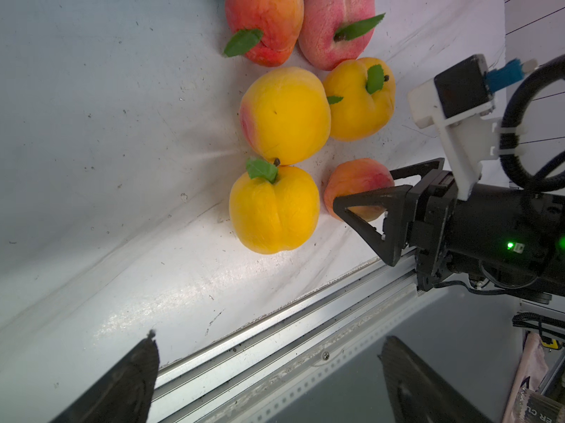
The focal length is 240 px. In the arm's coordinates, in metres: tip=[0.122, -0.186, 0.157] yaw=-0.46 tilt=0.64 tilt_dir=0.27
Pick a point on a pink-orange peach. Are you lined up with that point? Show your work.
Pink-orange peach: pixel (356, 181)
Spot straight below the gripper: (187, 262)
Gap right in the image ≈ 0.147 m
Gap up in the image ≈ 0.070 m
Image right, in the arm's axes = (cos(yaw), sin(yaw)) = (cos(-0.46), sin(-0.46)) = (0.896, -0.444)
Image up, in the arm's axes = (-sin(yaw), cos(yaw)) = (0.444, 0.896)
Move = gap right × image right + gap up × image up = 0.147 × (0.896, -0.444) + 0.070 × (0.444, 0.896) = (0.163, -0.003) m
New position = tip + move = (0.122, -0.186) + (0.163, -0.003) = (0.285, -0.189) m
Length of the move = √(0.163² + (-0.003)²) = 0.163 m
Lined up (within 0.02 m)? 0.163 ≥ 0.02, so no
